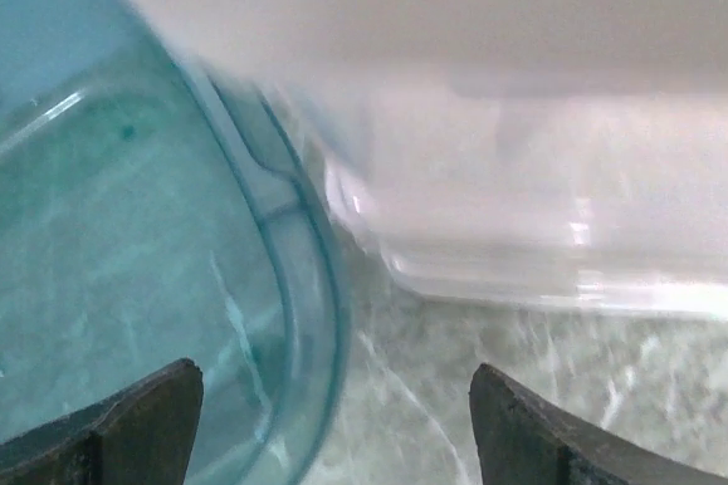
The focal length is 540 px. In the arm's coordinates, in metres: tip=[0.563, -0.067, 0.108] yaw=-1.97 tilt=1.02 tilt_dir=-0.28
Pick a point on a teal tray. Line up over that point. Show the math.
Teal tray: at (38, 289)
Spot straight below the gripper: (339, 368)
Gap right in the picture ~ -0.173 m
Gap up in the picture ~ 0.040 m
Picture right, in the arm's axes = (cos(yaw), sin(yaw)) = (cos(-1.97), sin(-1.97)) = (-0.389, -0.921)
Picture up, in the arm's axes = (-sin(yaw), cos(yaw)) = (0.921, -0.389)
Move = gap right * picture right + gap up * picture up = -0.173 * (-0.389, -0.921) + 0.040 * (0.921, -0.389) = (0.104, 0.144) m
Target = tip + move = (0.563, -0.067) + (0.104, 0.144) = (0.667, 0.077) m
Length of the move = sqrt(0.104**2 + 0.144**2) = 0.178 m
Already lined up (within 0.02 m)? 0.178 >= 0.02, so no
